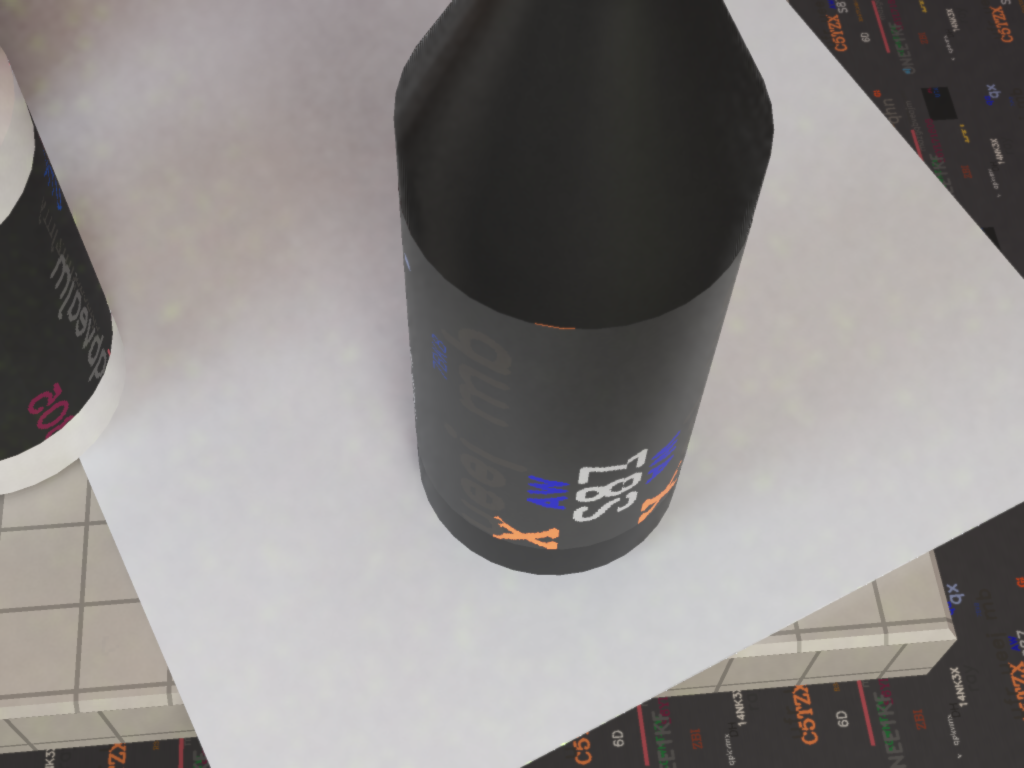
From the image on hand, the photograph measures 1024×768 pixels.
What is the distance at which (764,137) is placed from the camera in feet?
0.728

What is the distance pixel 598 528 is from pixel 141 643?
10.4 centimetres

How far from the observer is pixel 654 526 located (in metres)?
0.323

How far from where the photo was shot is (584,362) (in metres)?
0.237

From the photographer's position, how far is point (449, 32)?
0.695ft

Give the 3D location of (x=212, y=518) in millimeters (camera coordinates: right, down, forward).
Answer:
(-69, 31, 323)

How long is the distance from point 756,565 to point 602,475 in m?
0.063

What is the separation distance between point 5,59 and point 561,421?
12.5cm

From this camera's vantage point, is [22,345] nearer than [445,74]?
No

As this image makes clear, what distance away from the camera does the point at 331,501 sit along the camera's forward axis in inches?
12.83

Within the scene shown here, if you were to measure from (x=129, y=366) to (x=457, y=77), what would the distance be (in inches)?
6.47

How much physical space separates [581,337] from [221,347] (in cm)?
14.3

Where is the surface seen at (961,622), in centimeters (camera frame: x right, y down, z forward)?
(34.6, 18.4, 107.9)

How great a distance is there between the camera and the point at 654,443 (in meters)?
0.274

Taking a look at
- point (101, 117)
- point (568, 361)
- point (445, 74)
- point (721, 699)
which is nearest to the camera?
point (445, 74)

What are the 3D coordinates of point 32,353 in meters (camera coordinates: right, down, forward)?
(-0.100, -0.006, 0.292)

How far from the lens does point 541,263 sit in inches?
8.39

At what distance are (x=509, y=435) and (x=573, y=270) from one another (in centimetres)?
5.8

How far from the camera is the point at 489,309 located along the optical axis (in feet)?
0.753

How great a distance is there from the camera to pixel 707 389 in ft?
1.127

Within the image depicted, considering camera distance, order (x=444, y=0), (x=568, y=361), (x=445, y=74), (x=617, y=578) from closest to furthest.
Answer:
1. (x=445, y=74)
2. (x=568, y=361)
3. (x=617, y=578)
4. (x=444, y=0)

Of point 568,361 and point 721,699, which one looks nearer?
point 568,361
